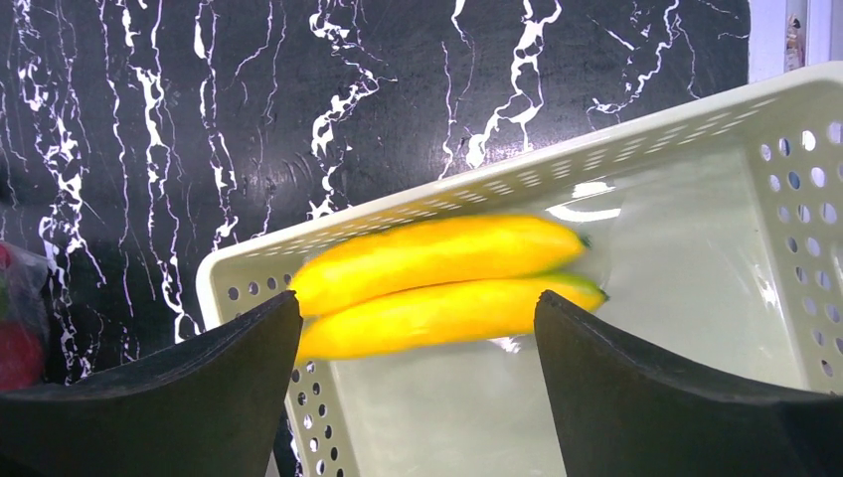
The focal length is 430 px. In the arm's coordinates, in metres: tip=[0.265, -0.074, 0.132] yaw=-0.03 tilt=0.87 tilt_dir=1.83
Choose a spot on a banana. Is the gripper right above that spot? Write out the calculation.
Banana: pixel (472, 247)
Where the gripper would land: (459, 275)
Offset right in the image ≈ 0.007 m
Offset up in the image ≈ 0.014 m
Image right, in the arm's axes = (cos(yaw), sin(yaw)) = (cos(-0.03), sin(-0.03)) = (1.000, -0.030)
Image up, in the arm's axes = (-sin(yaw), cos(yaw)) = (0.030, 1.000)
Move = offset right × image right + offset up × image up = 0.007 × (1.000, -0.030) + 0.014 × (0.030, 1.000) = (0.007, 0.014) m
Goal = tip + move = (0.265, -0.074) + (0.007, 0.014) = (0.272, -0.060) m
Length of the move = √(0.007² + 0.014²) = 0.016 m
Lined up (within 0.02 m)? 0.016 < 0.02, so yes
